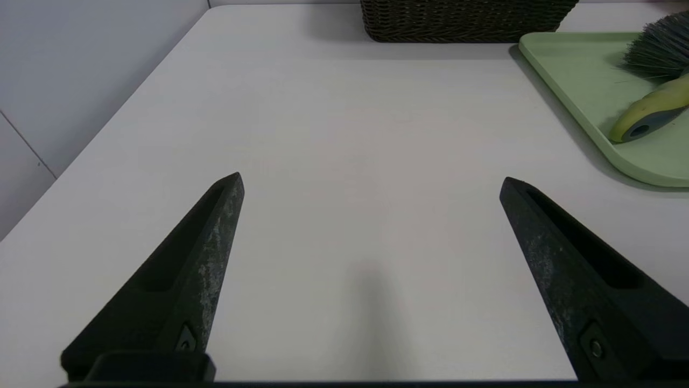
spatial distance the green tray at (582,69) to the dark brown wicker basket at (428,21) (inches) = 7
